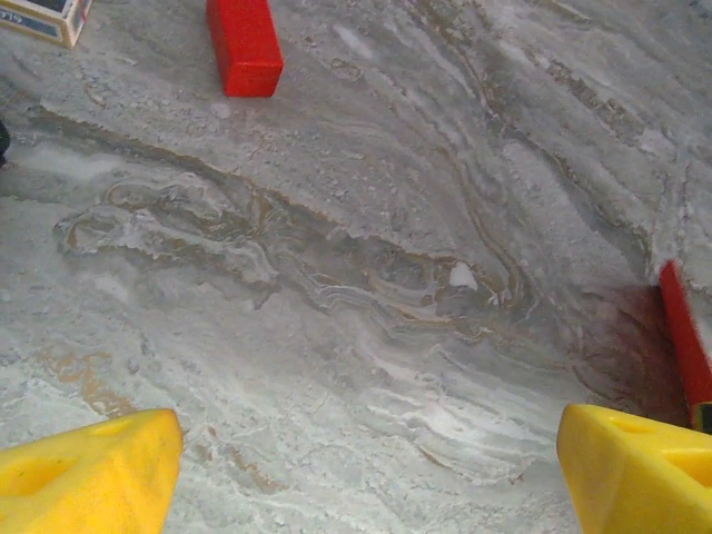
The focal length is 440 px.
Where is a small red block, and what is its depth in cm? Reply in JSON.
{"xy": [245, 45], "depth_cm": 23.5}
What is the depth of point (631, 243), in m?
0.367
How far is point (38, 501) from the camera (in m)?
0.059
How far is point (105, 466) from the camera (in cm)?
6.9
